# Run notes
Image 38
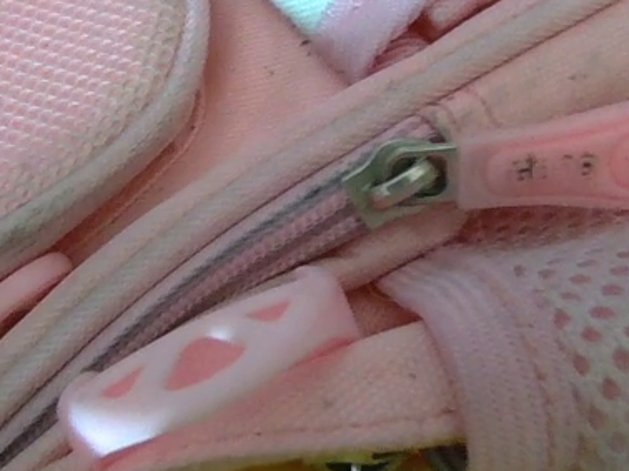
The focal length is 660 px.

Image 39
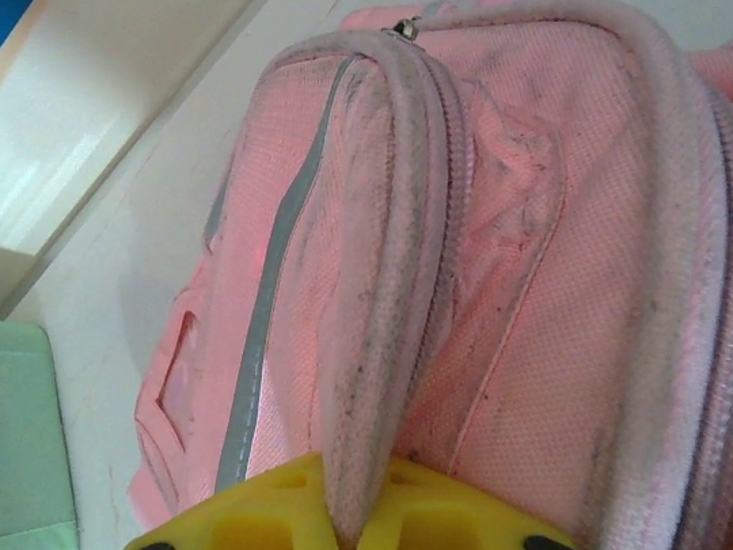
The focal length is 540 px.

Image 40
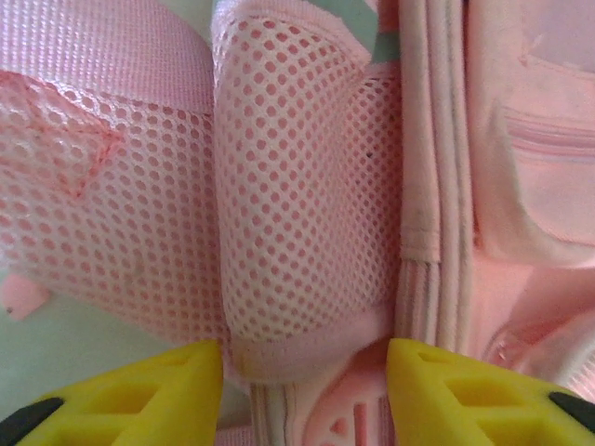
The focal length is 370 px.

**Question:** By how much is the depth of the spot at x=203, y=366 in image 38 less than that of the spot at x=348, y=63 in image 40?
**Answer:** 23 millimeters

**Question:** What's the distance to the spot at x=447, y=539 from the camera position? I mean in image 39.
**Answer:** approximately 72 millimeters

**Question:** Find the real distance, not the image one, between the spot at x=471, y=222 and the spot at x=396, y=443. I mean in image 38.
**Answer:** approximately 29 millimeters

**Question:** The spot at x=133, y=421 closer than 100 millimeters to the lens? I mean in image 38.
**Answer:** yes

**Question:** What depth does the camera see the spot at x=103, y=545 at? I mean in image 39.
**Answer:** approximately 424 millimeters

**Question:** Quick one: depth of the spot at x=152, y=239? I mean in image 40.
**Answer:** approximately 94 millimeters

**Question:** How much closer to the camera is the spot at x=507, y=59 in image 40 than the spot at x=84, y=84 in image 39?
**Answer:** 366 millimeters

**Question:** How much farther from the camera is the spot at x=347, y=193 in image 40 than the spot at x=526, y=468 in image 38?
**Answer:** 36 millimeters

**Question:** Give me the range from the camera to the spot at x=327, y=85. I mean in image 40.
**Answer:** approximately 85 millimeters

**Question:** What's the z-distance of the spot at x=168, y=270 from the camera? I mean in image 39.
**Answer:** approximately 458 millimeters

